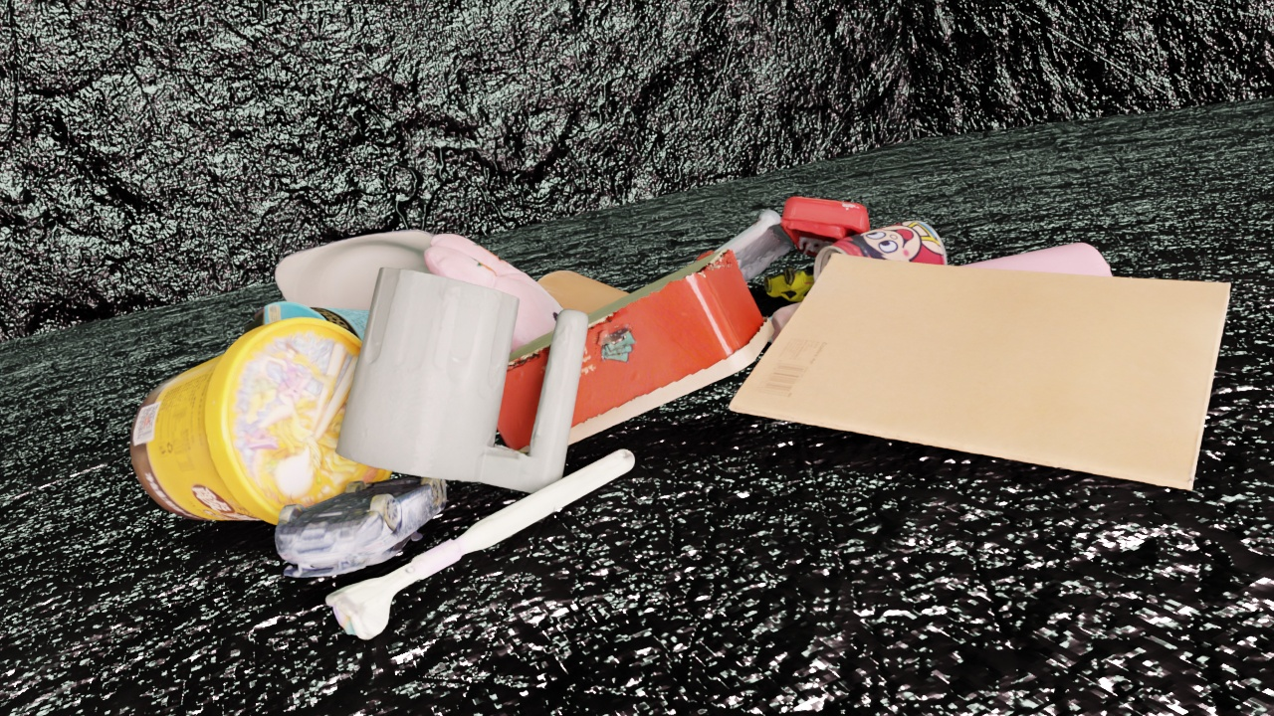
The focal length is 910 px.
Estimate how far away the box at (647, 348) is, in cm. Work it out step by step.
Edge pixels: (498, 428), (754, 299)
True size ~ 17.3 cm
Size in pixels = sqrt((754 - 498)**2 + (428 - 299)**2) = 287 px
Distance from the camera = focal length * true size / size in pixels = 910 * 17.3 / 287 = 54.9 cm
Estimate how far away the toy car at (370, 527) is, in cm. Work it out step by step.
Edge pixels: (276, 552), (446, 499)
True size ~ 9.1 cm
Size in pixels = sqrt((446 - 276)**2 + (552 - 499)**2) = 178 px
Distance from the camera = focal length * true size / size in pixels = 910 * 9.1 / 178 = 46.5 cm
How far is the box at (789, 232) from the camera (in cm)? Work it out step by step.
Edge pixels: (737, 265), (864, 206)
True size ~ 13.6 cm
Size in pixels = sqrt((864 - 737)**2 + (265 - 206)**2) = 140 px
Distance from the camera = focal length * true size / size in pixels = 910 * 13.6 / 140 = 88.4 cm
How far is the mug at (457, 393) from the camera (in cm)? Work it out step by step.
Edge pixels: (356, 365), (573, 416)
True size ~ 12.2 cm
Size in pixels = sqrt((573 - 356)**2 + (416 - 365)**2) = 223 px
Distance from the camera = focal length * true size / size in pixels = 910 * 12.2 / 223 = 49.8 cm
